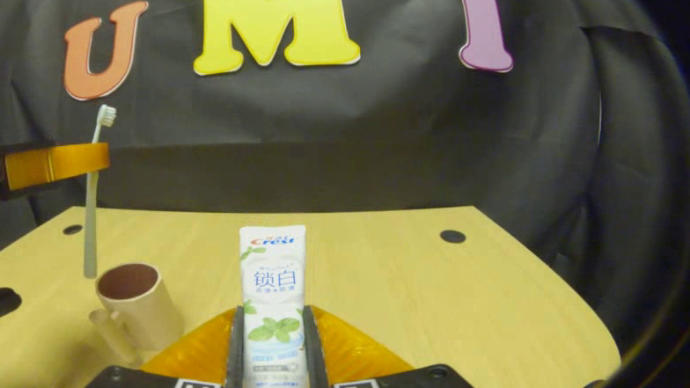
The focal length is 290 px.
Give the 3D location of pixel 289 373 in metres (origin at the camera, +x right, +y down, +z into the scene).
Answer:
(-0.018, 0.088, 0.096)

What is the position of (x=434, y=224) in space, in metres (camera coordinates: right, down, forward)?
(0.192, 0.073, 0.575)

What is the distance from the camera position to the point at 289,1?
1.464 ft

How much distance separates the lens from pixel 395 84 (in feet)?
1.672

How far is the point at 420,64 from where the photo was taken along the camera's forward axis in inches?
19.29

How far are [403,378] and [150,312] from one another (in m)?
0.249

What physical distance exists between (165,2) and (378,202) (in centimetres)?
75.6

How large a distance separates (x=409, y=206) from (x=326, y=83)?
1.156ft

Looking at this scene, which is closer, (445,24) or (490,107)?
(445,24)

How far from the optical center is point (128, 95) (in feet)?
1.570

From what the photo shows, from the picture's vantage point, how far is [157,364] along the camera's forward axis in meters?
0.065

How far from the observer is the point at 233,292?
1.151 feet

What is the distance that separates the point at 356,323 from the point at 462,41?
58.6 centimetres

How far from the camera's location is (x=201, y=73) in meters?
0.493

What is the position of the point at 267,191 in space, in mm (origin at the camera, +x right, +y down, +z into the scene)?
(-165, -6, 596)

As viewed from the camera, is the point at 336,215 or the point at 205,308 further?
the point at 336,215

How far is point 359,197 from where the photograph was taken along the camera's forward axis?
621 mm

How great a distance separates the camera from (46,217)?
1.761ft

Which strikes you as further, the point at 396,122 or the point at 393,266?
the point at 396,122

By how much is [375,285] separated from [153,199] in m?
0.545

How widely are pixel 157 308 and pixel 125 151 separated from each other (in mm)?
509
